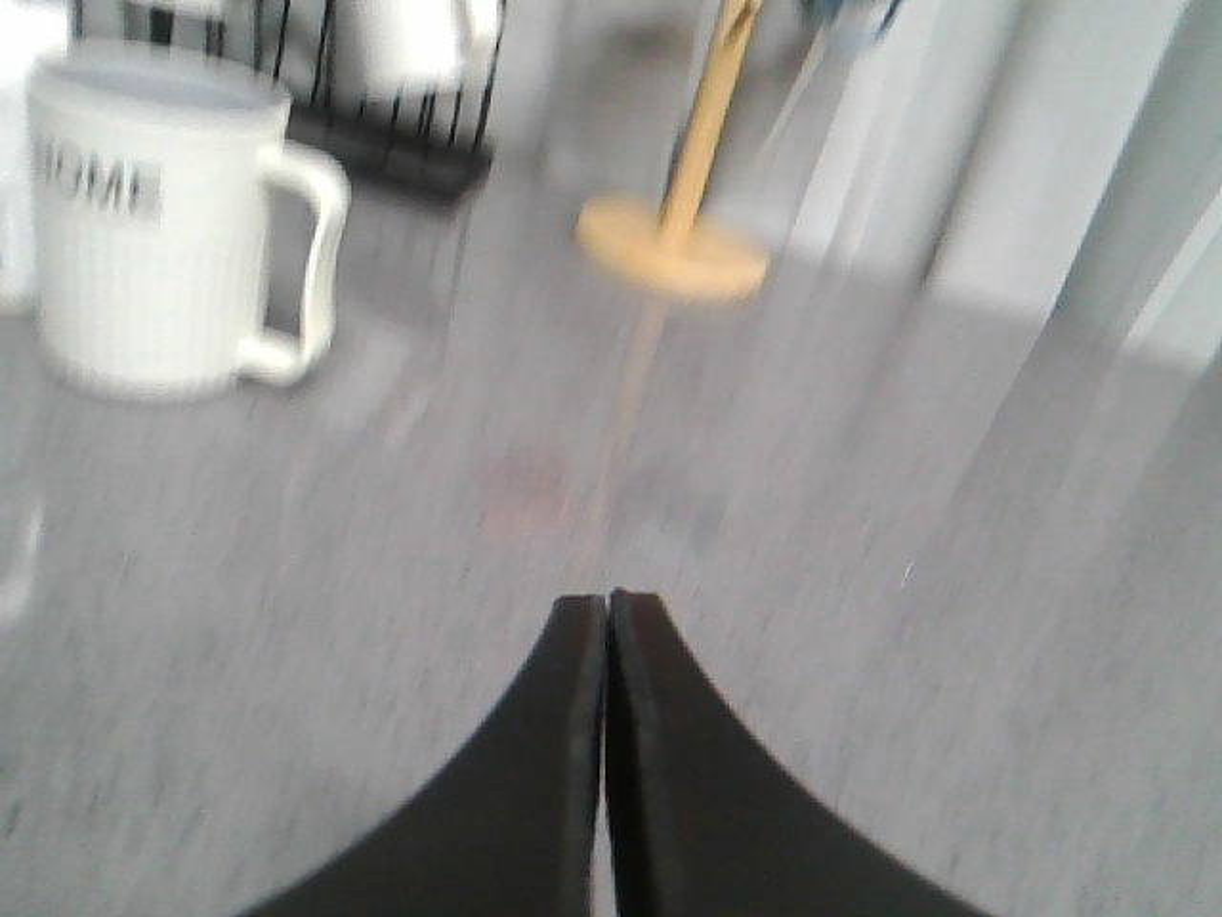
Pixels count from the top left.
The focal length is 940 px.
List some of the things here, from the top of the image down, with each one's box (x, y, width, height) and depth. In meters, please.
black wire rack: [124, 0, 376, 203]; 0.690 m
wooden mug stand: [577, 0, 192, 304]; 0.622 m
white mug: [29, 42, 320, 355]; 0.307 m

